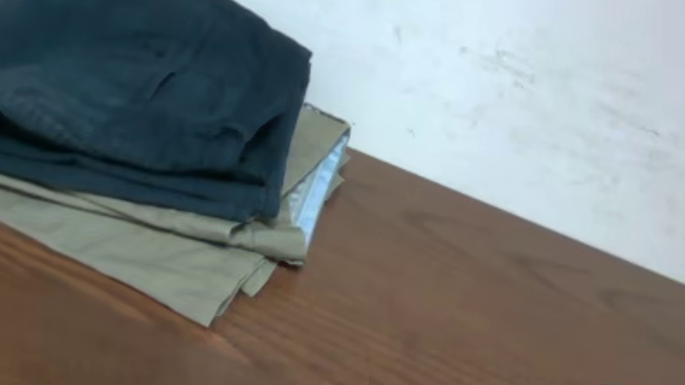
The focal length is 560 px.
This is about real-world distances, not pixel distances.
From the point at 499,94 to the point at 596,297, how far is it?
0.218 m

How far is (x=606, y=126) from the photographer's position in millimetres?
572

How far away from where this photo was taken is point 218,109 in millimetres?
427

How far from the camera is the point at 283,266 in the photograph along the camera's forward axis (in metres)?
0.402

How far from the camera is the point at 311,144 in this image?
48.4 cm

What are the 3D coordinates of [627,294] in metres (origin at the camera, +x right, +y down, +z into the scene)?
(0.282, 0.102, 0.562)

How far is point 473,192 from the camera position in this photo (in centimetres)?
62.4

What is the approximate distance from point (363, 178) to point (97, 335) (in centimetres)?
32.5

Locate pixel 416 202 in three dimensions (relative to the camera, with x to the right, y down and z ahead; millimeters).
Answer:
(73, 11, 564)

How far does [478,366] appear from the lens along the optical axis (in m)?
0.388

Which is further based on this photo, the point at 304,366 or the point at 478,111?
the point at 478,111

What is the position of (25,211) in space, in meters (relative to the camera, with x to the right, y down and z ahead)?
(-0.202, 0.012, 0.346)

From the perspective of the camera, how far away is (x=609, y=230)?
620 mm

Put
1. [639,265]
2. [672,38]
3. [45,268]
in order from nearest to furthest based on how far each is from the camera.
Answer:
[45,268]
[672,38]
[639,265]

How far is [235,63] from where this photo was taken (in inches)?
18.56

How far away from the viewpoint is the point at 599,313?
512mm

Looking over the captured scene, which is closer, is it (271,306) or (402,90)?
(271,306)

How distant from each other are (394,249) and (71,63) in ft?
0.951

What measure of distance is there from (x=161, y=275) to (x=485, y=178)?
38.8 cm

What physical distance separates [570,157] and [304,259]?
12.82 inches

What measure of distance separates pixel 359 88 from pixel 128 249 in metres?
0.321

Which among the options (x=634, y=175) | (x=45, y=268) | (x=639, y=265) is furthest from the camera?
(x=639, y=265)
